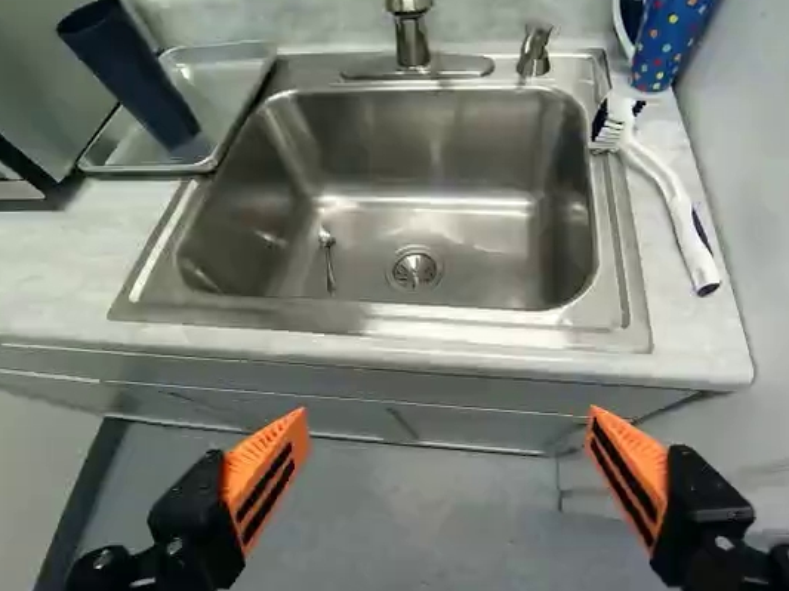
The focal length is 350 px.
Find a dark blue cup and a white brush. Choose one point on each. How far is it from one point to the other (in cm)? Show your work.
Dark blue cup: pixel (99, 31), depth ≈ 40.8 cm
White brush: pixel (613, 125), depth ≈ 44.2 cm
Gap in the image plane ≈ 64.6 cm
Depth gap = 44.2 − 40.8 = 3.4 cm
Distance = √(gap in the image plane² + depth gap²) = √(64.6² + 3.4²) = 64.7 cm
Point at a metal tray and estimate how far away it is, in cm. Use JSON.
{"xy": [218, 77], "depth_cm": 62.9}
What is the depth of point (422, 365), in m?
0.393
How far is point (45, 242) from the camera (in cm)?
49.9
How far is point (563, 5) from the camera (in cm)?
54.8
